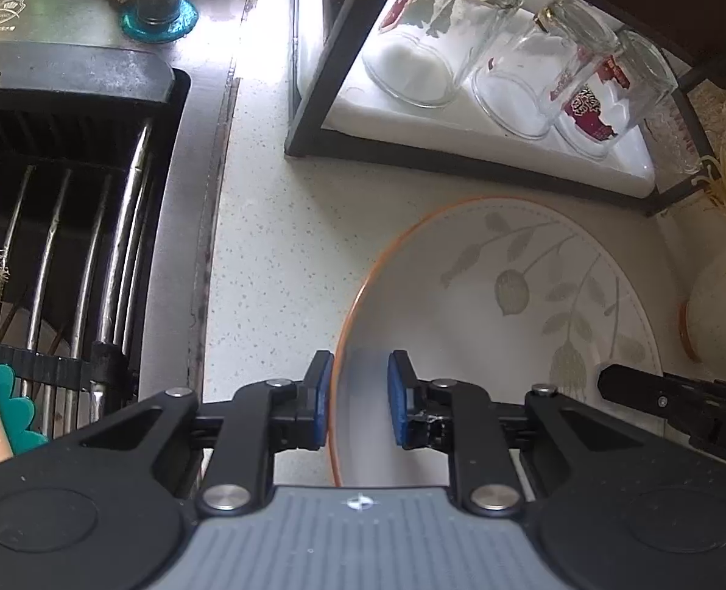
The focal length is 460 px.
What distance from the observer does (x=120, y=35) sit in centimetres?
19.1

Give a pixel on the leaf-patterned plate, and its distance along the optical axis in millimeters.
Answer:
(516,299), 204 millimeters

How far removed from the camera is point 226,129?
19.8 centimetres

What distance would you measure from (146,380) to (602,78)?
0.31 m

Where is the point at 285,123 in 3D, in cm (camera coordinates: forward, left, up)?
(21.1, 3.8, 8.4)

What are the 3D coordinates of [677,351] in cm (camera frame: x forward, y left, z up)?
(28.4, -23.7, -4.8)

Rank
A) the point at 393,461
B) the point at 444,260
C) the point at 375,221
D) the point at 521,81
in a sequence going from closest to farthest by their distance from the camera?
the point at 393,461
the point at 444,260
the point at 375,221
the point at 521,81

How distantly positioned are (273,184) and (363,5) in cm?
9.7

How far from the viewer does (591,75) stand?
9.30 inches

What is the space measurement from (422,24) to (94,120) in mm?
180

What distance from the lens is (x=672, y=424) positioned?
16.7 cm

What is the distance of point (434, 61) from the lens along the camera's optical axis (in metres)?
0.24

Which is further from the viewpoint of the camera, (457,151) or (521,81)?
(521,81)

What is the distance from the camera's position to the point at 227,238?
0.18 metres

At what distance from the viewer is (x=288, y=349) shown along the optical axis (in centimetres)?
18.2

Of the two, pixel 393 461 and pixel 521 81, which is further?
pixel 521 81

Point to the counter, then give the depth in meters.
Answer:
(272,251), 0.191 meters

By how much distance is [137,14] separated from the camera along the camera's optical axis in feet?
0.62

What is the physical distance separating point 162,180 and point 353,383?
0.399 ft
